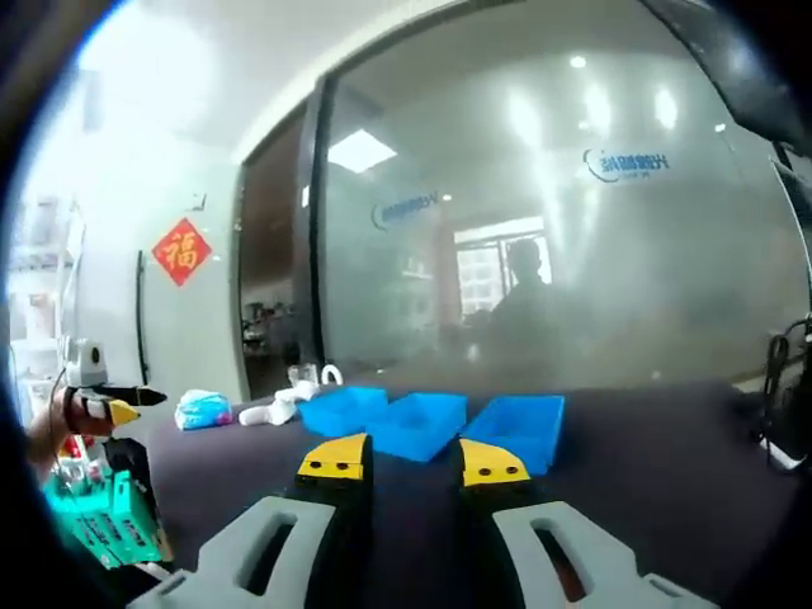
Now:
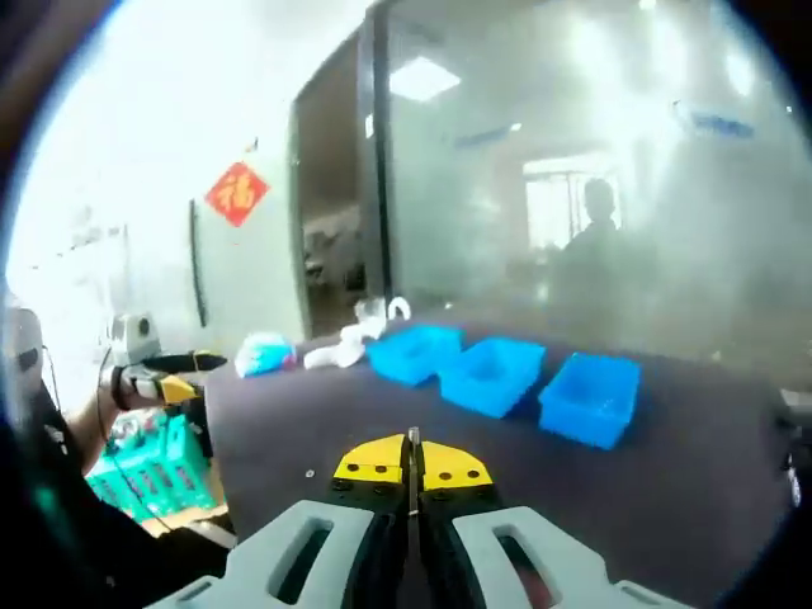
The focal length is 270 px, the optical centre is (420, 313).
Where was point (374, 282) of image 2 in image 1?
[307, 348]
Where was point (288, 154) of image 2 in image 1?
[232, 217]
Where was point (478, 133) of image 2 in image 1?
[406, 203]
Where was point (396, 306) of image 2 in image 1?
[329, 372]
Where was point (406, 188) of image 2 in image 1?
[339, 257]
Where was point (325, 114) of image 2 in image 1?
[271, 180]
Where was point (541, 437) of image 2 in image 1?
hidden
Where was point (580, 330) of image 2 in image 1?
[508, 380]
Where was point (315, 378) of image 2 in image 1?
[250, 434]
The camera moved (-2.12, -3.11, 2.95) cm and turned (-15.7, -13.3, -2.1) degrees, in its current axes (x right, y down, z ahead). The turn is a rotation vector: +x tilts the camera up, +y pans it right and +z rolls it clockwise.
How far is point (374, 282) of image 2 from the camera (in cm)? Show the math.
Match in image 1: (307, 348)
Lens distortion: too large to triangulate
Depth by eye ≈ 99.1 cm
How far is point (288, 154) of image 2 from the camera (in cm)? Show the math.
Match in image 1: (232, 217)
Lens distortion: too large to triangulate
Depth by eye ≈ 140.8 cm
